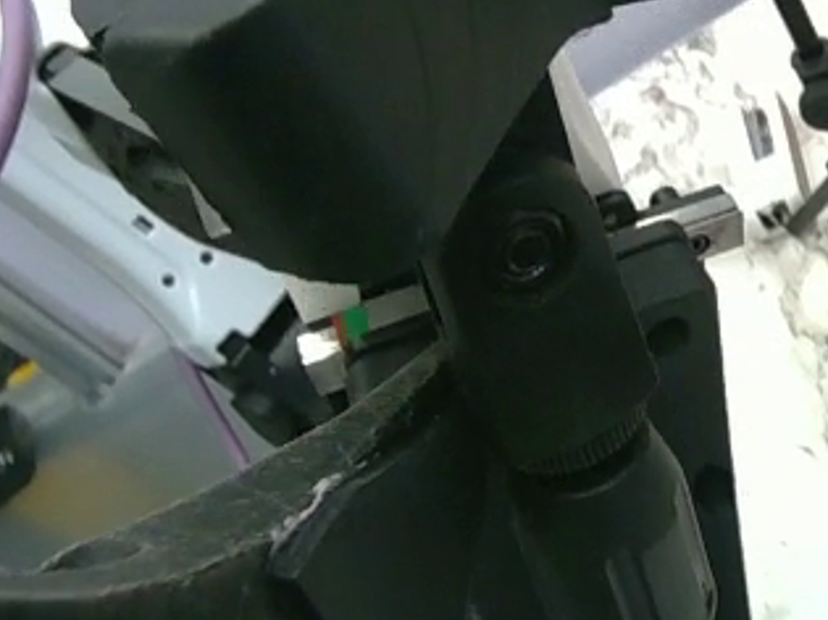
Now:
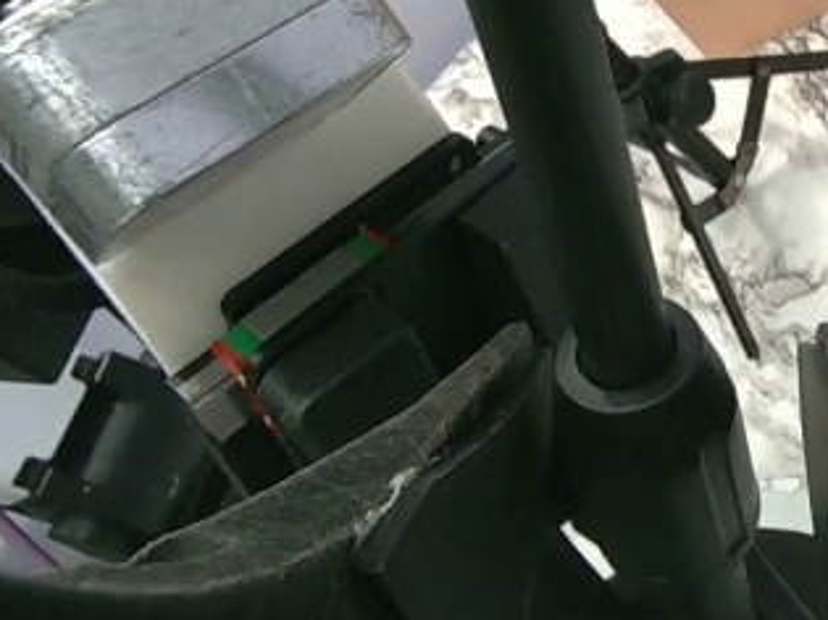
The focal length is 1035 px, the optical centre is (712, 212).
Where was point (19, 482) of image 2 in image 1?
[221, 349]
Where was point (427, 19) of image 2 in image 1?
[642, 10]
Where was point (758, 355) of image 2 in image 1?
out of view
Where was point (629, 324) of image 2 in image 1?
on the gripper
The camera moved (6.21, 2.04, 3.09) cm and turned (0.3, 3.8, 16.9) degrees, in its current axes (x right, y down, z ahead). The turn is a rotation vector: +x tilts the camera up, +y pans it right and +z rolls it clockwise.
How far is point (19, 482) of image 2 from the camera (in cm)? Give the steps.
Match in image 1: (221, 349)
Lens distortion: too large to triangulate
Depth by eye ≈ 41.0 cm
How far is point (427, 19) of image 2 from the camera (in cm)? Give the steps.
Match in image 1: (642, 10)
Lens distortion: small
Without the rotation = (642, 10) rotated by (-0.3, -3.8, -16.9) degrees = (518, 53)
Disparity in x = 518 − 427 = 91 px
Pixels from centre = 518 − 712 = -194 px
Depth = (focal length × move right − pixels from centre × move ahead) / disparity = (1035 × 6.21 − (-194) × 3.09) / 91 = (6427.35 − (-599.46)) / 91 = 7026.81 / 91 = 77.2 cm
